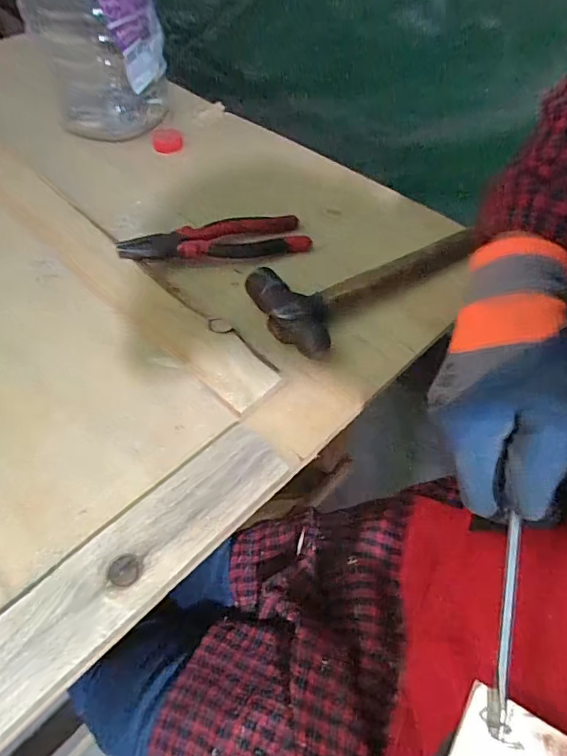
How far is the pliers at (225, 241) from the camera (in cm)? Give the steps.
Edge pixels: (116, 251), (308, 236)
True size parallel to the image plane ≈ 19.6 cm
Size in pixels = sqrt((308 - 116)^2 + (251 - 236)^2) = 193 px
Focal length ≈ 480 px
Depth = focal length * true size / size in pixels = 480 * 19.6 / 193 = 48.7 cm
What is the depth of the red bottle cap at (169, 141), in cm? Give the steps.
Edge pixels: (152, 141), (183, 141)
True size parallel to the image plane ≈ 4.0 cm
Size in pixels = 183 - 152 = 31 px
Depth = focal length * true size / size in pixels = 480 * 4.0 / 31 = 61.9 cm
